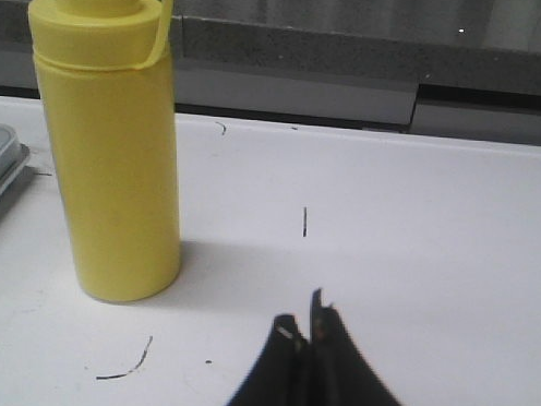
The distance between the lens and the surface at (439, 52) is 48.8 centimeters.
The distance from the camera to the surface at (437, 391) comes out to 28.2 centimeters.
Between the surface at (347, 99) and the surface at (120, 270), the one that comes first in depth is the surface at (120, 270).
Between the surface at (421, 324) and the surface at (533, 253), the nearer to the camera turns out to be the surface at (421, 324).
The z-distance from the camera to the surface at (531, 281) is 36.0 centimeters.
